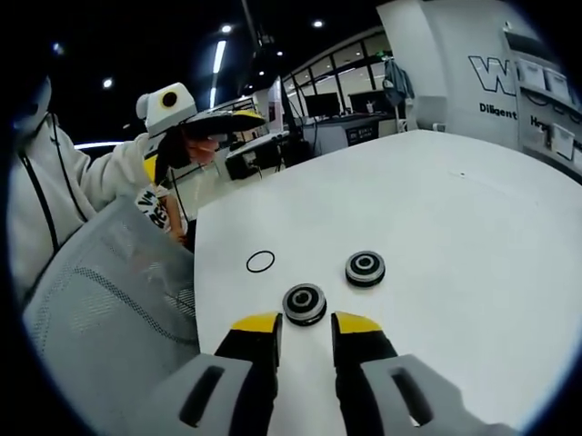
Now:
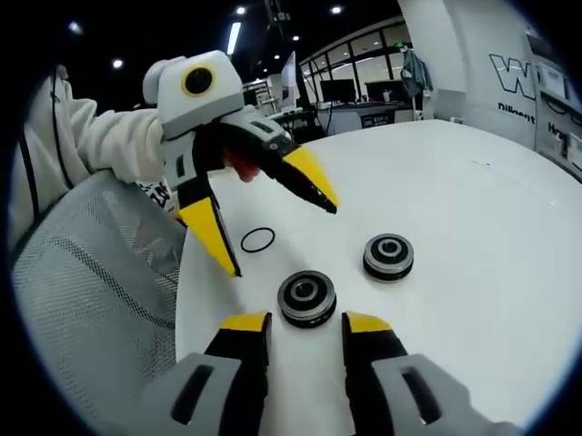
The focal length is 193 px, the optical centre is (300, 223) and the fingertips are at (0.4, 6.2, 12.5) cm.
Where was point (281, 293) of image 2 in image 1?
[285, 301]
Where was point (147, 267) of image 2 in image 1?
[164, 294]
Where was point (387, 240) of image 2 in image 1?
[363, 256]
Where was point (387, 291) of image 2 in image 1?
[365, 295]
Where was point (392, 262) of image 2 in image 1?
[367, 273]
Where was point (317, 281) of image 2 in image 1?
[311, 291]
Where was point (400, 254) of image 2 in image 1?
[373, 267]
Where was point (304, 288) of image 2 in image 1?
[301, 297]
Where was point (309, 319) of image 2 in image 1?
[306, 318]
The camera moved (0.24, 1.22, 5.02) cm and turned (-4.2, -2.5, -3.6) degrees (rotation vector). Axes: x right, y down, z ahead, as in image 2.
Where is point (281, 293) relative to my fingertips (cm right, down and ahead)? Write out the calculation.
In image 1: (285, 301)
Lens distortion: small
Corrected for the turn = (285, 301) rotated by (4.2, 2.5, 3.6) degrees = (289, 284)
Shift in y = 284 - 293 = -9 px, too small to triangulate
Estimated depth ~ 13.2 cm
Right of the camera ~ -1.3 cm
Down from the camera ~ 5.1 cm
From the fingertips = (right, down, depth) - fingertips = (-1.3, 5.1, 13.2) - (0.4, 6.2, 12.5) = (-1.7, -1.1, 0.7) cm
Between the fingers? maybe
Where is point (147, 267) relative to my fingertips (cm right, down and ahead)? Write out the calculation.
In image 1: (164, 294)
Lens distortion: too large to triangulate
Estimated depth ~ 19.1 cm
Right of the camera ~ -20.1 cm
Down from the camera ~ 5.9 cm
From the fingertips = (right, down, depth) - fingertips = (-20.1, 5.9, 19.1) - (0.4, 6.2, 12.5) = (-20.5, -0.3, 6.6) cm
Between the fingers? no
